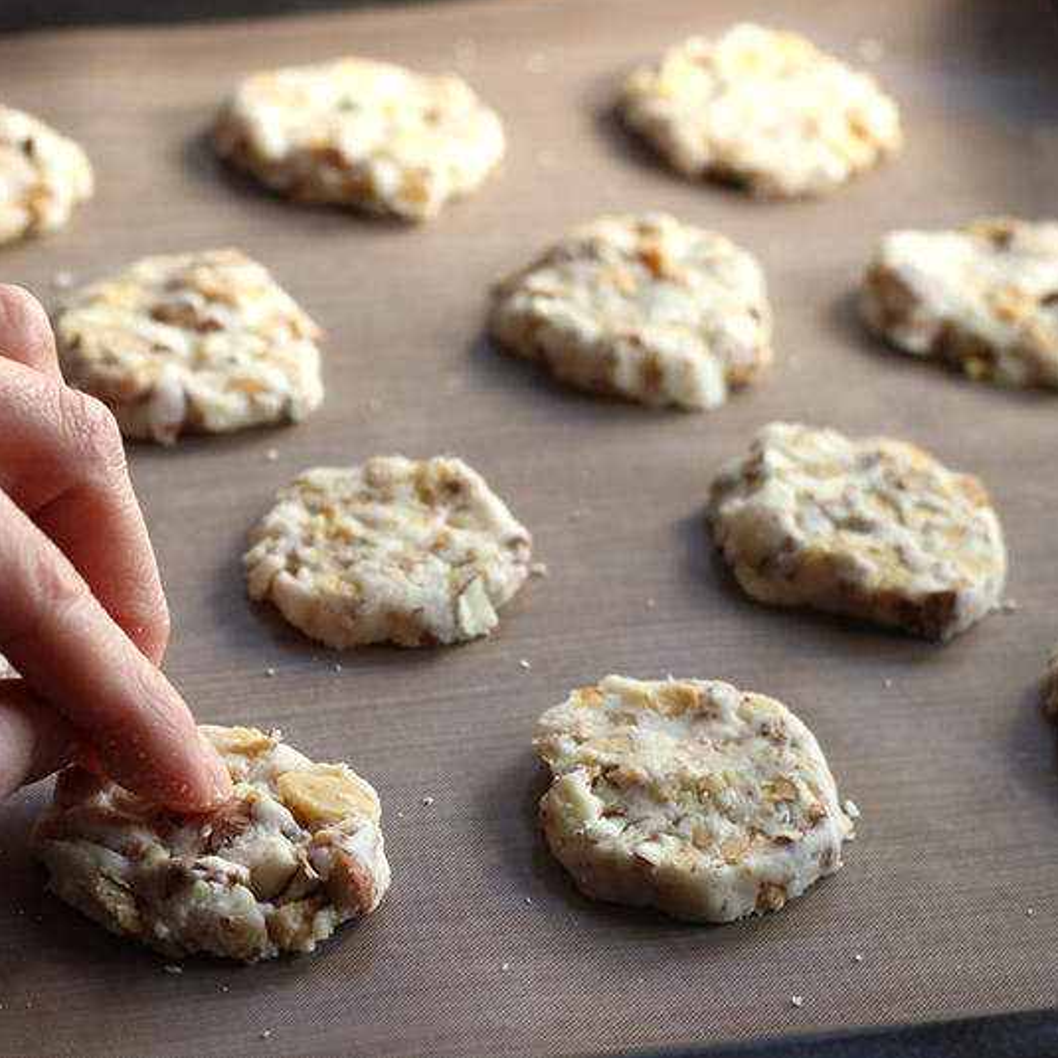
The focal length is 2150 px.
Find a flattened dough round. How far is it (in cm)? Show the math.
Position in the image: (220, 857)
Edges: (42, 861), (382, 849)
Size in the image = sqrt((382 - 42)^2 + (861 - 849)^2) = 340 px
Physical size: about 5.9 cm
Depth = focal length * physical size / size in the image = 2150 * 5.9 / 340 = 37.3 cm
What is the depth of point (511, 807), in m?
0.404
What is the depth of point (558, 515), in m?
0.482
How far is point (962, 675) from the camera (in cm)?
44.7
